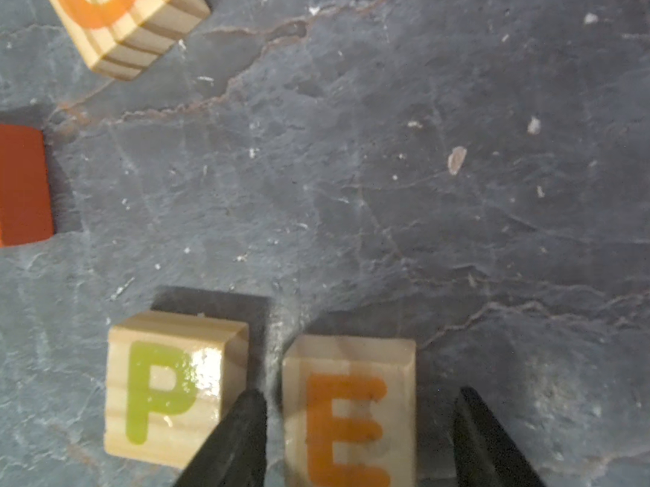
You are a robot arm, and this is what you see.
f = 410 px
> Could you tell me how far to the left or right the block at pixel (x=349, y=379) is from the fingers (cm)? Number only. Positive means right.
-0.3
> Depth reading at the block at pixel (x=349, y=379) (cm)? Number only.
8.9
